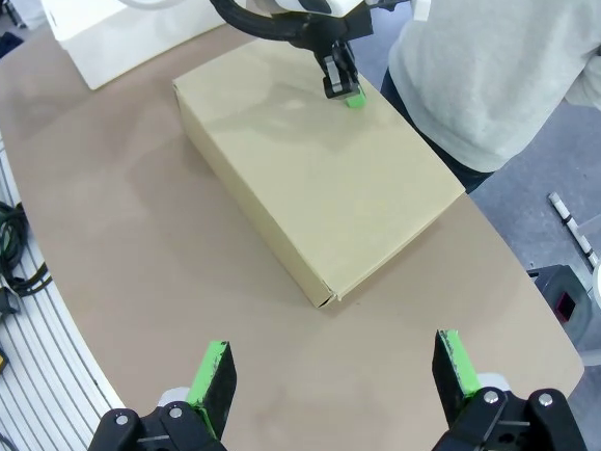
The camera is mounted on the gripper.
3D distance between pixel column 436, row 73 and pixel column 465, row 274: 0.356 metres
pixel column 97, row 283 ↔ pixel column 196, row 335 distance: 0.162 metres
foreground pick, pixel column 196, row 335 vs pixel column 231, row 31: Pixel column 196, row 335
